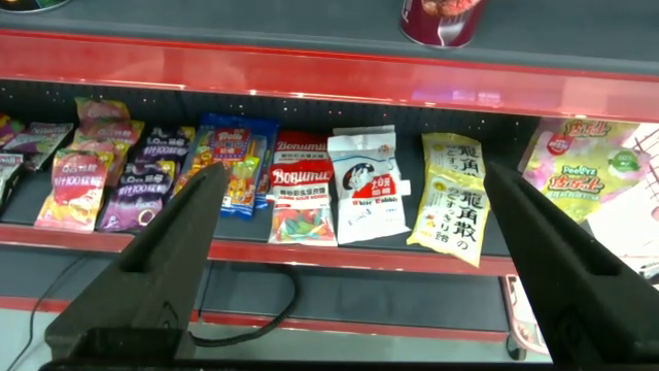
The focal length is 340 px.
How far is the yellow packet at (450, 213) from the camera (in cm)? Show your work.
Actual size ≈ 12.7 cm
Endpoints: (420, 205), (485, 224)
Size in the image = √((485 - 420)² + (224 - 205)²) = 68 px
Depth = focal length · actual size / size in the image = 340 · 12.7 / 68 = 63.5 cm
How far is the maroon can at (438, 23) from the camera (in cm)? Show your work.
Actual size ≈ 6.1 cm
Endpoints: (401, 23), (477, 23)
Size in the image = 477 - 401 = 76 px
Depth = focal length · actual size / size in the image = 340 · 6.1 / 76 = 27.3 cm
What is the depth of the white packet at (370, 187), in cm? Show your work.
Actual size ≈ 20.9 cm
Endpoints: (364, 135), (376, 237)
Size in the image = √((376 - 364)² + (237 - 135)²) = 103 px
Depth = focal length · actual size / size in the image = 340 · 20.9 / 103 = 69.0 cm
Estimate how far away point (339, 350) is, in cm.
95.8
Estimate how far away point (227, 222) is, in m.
0.65
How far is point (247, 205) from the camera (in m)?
0.64
